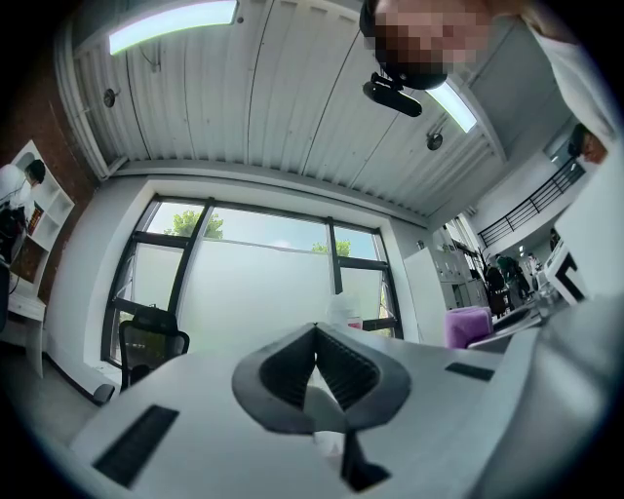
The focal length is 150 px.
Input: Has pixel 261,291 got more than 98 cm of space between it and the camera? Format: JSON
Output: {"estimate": true}
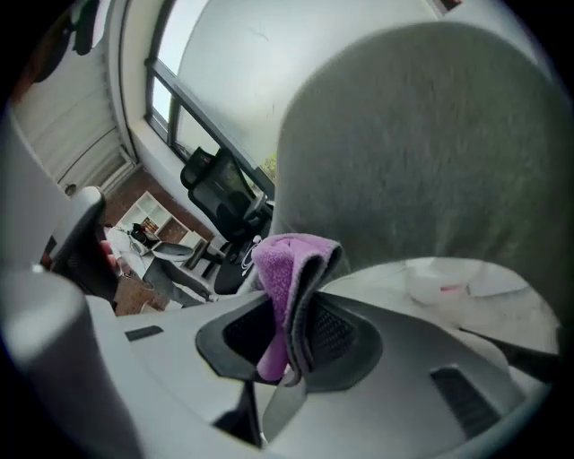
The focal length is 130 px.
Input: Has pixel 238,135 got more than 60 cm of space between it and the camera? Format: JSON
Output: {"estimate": true}
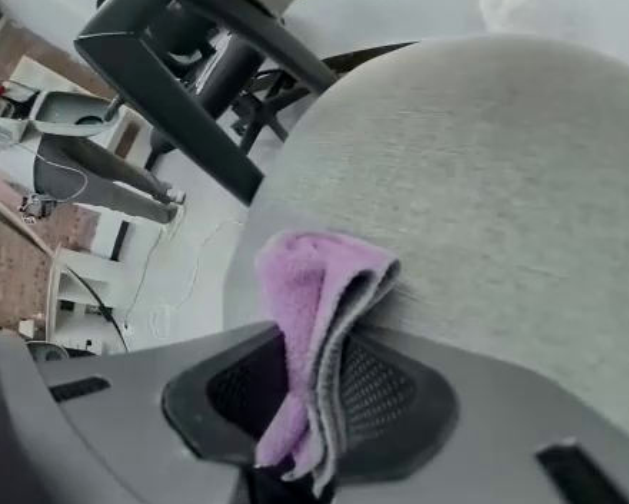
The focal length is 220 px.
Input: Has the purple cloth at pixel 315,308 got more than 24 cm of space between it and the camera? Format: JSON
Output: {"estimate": false}
